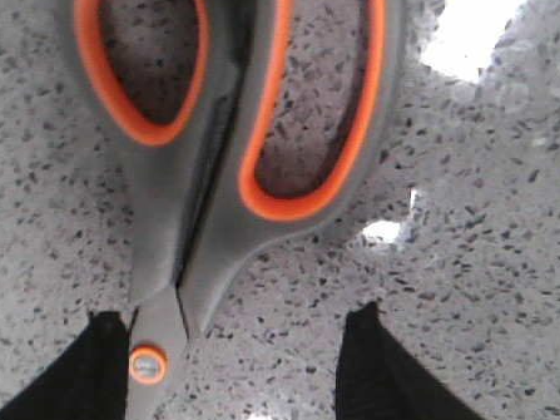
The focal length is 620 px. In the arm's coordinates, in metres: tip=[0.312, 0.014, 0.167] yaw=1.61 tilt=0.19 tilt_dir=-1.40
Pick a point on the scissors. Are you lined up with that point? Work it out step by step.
Scissors: at (204, 217)
Going straight down, the gripper lands at: (262, 257)
Gap right in the image ~ -0.015 m
Gap up in the image ~ 0.009 m
Image right, in the arm's axes = (cos(yaw), sin(yaw)) = (cos(1.61), sin(1.61)) = (-0.039, 0.999)
Image up, in the arm's axes = (-sin(yaw), cos(yaw)) = (-0.999, -0.039)
Move = gap right * image right + gap up * image up = -0.015 * (-0.039, 0.999) + 0.009 * (-0.999, -0.039) = (-0.008, -0.015) m
New position = tip + move = (0.312, 0.014) + (-0.008, -0.015) = (0.304, -0.001) m
Length of the move = sqrt((-0.008)**2 + (-0.015)**2) = 0.017 m
Lined up (within 0.02 m)? 0.017 < 0.02, so yes
